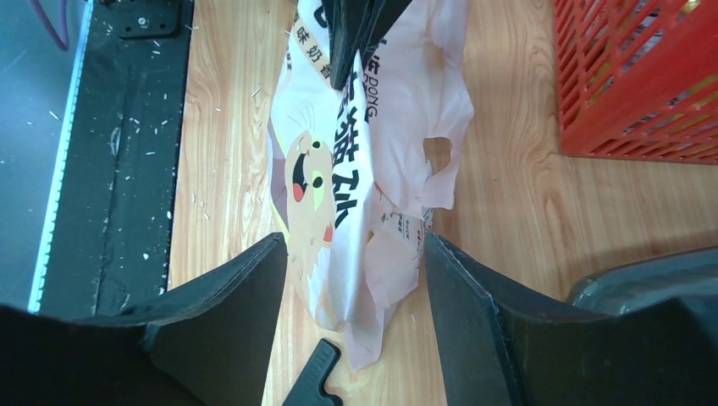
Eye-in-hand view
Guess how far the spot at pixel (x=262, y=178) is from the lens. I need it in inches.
Its depth is about 14.2 in.
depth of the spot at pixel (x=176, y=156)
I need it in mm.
Its depth is about 371 mm.
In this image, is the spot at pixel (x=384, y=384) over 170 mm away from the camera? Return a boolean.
true
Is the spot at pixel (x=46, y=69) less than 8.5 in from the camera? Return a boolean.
false
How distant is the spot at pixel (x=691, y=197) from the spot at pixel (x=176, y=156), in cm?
Looks like 49.1 cm.
